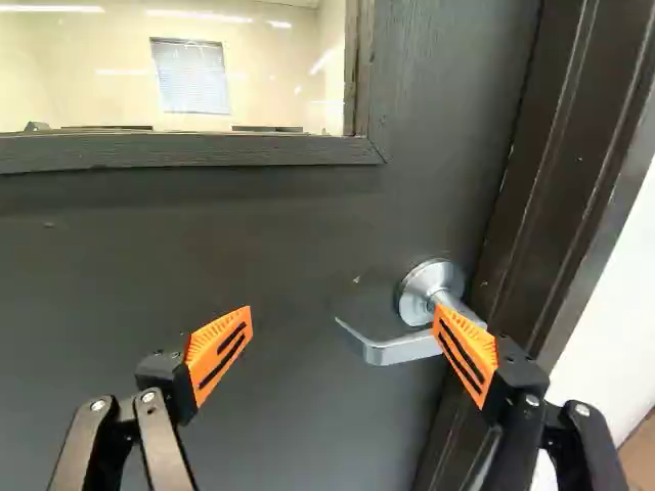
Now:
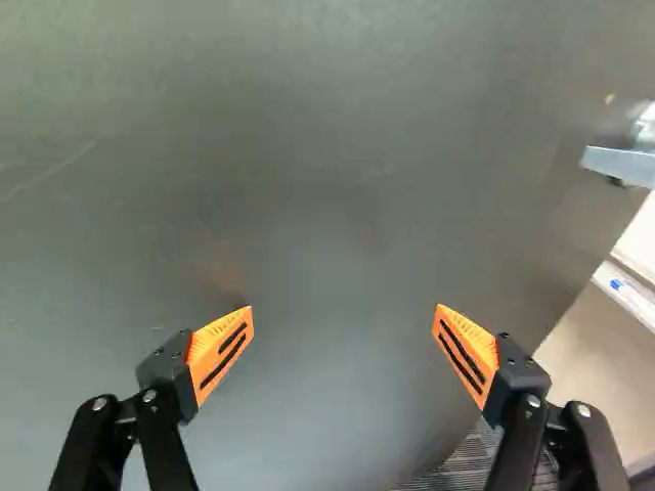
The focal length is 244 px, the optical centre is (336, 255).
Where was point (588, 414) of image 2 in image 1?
on the gripper
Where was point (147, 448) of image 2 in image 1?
on the gripper
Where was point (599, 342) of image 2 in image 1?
hidden
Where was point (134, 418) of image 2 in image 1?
on the gripper
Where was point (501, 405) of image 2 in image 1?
on the gripper
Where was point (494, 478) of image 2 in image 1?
on the gripper
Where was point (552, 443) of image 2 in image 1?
on the gripper
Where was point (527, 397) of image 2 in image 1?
on the gripper
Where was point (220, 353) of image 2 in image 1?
on the gripper
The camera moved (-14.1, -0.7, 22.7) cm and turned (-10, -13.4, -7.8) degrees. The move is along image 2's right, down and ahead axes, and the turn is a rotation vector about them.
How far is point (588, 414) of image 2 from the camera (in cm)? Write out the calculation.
Match in image 1: it moves with the camera, so can't triangulate
Depth by eye ≈ 9.3 cm
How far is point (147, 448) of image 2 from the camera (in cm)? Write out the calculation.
Match in image 1: it moves with the camera, so can't triangulate
Depth by eye ≈ 8.4 cm
